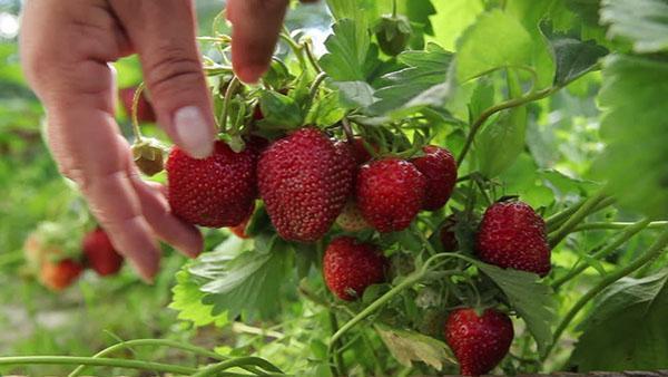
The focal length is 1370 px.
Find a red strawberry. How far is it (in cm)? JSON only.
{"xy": [304, 184], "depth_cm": 48.5}
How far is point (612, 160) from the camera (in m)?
0.391
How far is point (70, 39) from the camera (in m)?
0.441
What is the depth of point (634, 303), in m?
0.533
